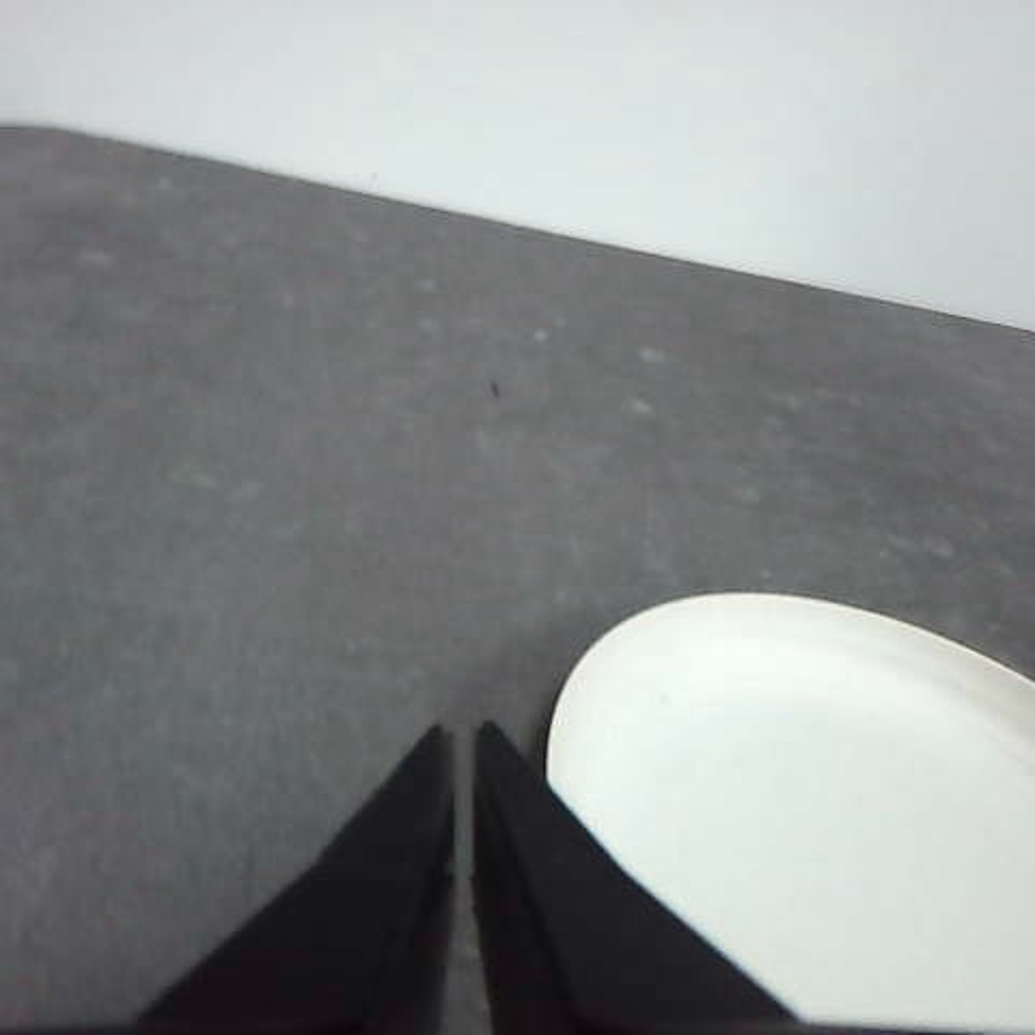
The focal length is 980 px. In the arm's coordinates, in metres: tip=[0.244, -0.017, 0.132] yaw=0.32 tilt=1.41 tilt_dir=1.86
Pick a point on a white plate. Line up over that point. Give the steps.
White plate: pixel (872, 809)
Going straight down, the gripper lands: below the picture
Error right in the picture ~ 0.143 m
Error up in the picture ~ 0.118 m
Picture right, in the arm's axes = (cos(yaw), sin(yaw)) = (cos(0.32), sin(0.32)) = (0.949, 0.315)
Picture up, in the arm's axes = (-sin(yaw), cos(yaw)) = (-0.315, 0.949)
Move = error right * picture right + error up * picture up = 0.143 * (0.949, 0.315) + 0.118 * (-0.315, 0.949) = (0.099, 0.157) m
Target = tip + move = (0.244, -0.017) + (0.099, 0.157) = (0.343, 0.140) m
Distance to move = sqrt(0.099**2 + 0.157**2) = 0.186 m
Lined up before the move (within 0.02 m)? 0.186 >= 0.02, so no
